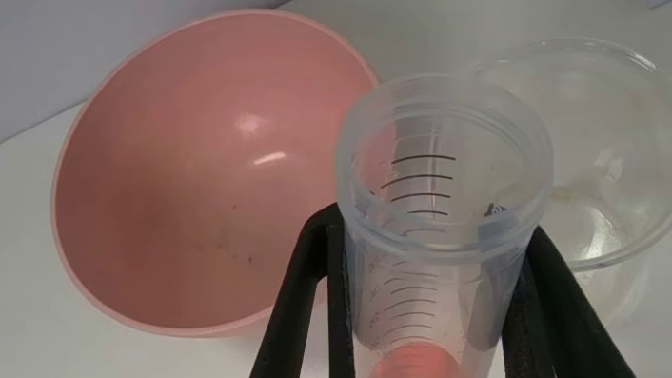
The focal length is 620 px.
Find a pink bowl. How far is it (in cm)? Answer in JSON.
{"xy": [192, 170], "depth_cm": 32.0}
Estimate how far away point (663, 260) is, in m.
0.272
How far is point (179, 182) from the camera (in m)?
0.317
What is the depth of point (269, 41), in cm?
28.4
